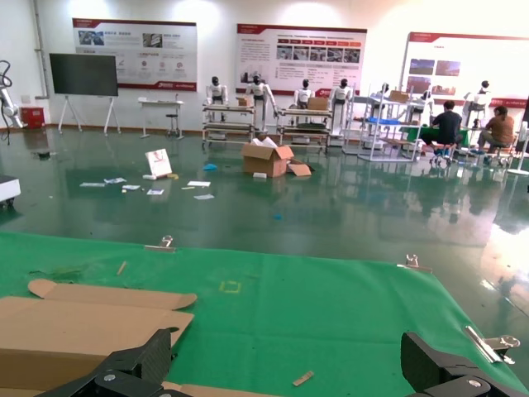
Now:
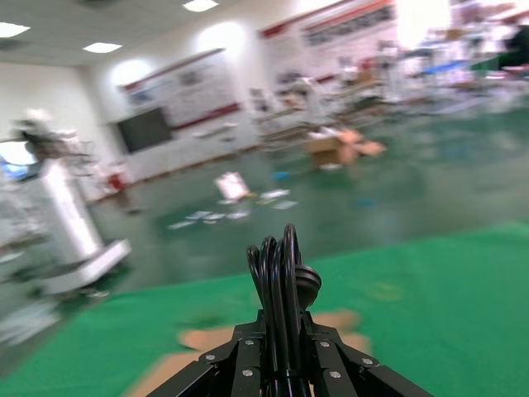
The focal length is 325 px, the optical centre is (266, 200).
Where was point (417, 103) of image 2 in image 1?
[354, 144]
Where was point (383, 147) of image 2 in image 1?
[313, 173]
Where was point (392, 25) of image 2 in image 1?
[355, 68]
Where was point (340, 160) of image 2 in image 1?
[269, 171]
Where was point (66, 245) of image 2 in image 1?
out of view
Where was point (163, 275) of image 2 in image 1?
[53, 230]
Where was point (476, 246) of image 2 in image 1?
[319, 270]
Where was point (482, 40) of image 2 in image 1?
[421, 111]
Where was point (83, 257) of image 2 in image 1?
out of view
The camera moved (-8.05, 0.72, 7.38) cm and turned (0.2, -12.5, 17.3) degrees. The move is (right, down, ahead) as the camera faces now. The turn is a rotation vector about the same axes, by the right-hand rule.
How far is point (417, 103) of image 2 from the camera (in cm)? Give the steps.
In image 1: (354, 144)
Lens distortion: small
With the camera's turn undone = (354, 144) rotated by (-0.2, 12.5, -17.3) degrees = (412, 104)
Disparity in x = 412 - 417 = -5 px, too small to triangulate
Estimated depth: about 619.0 cm
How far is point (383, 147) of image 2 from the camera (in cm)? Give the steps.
In image 1: (313, 173)
Lens distortion: small
With the camera's turn undone = (313, 173) rotated by (-0.2, 12.5, -17.3) degrees = (377, 148)
Disparity in x = 377 - 383 = -6 px, too small to triangulate
Estimated depth: about 486.0 cm
